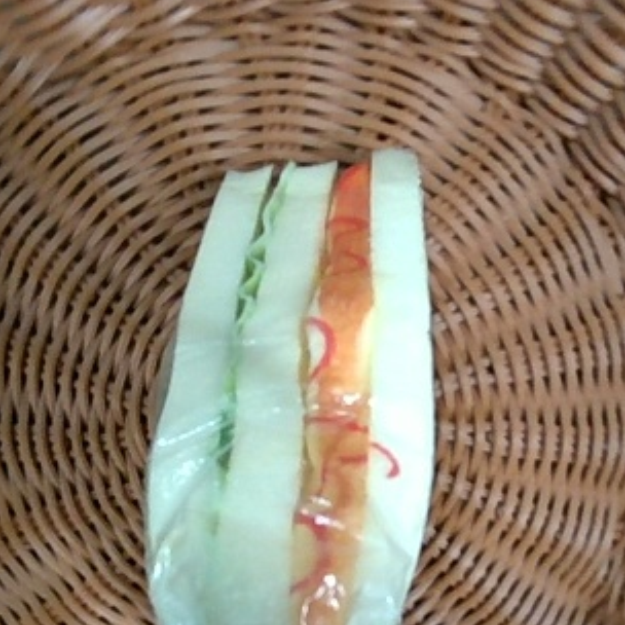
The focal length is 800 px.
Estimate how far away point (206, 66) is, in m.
0.212
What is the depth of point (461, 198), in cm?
21.6
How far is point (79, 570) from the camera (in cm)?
22.7
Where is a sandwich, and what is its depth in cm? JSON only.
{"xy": [299, 440], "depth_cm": 14.0}
